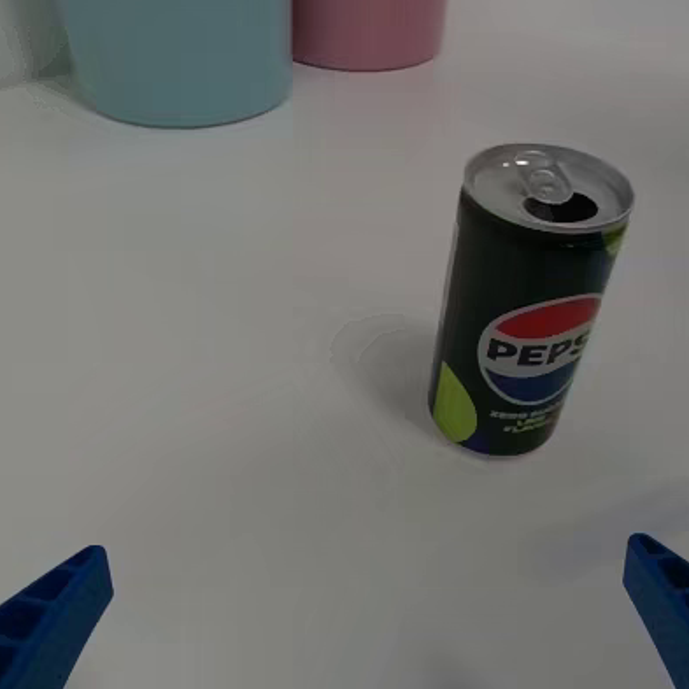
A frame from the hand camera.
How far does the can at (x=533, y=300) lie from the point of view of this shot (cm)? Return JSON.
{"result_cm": 21.0}
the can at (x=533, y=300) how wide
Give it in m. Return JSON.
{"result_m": 0.049}
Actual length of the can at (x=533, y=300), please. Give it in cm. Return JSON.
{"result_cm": 11.3}
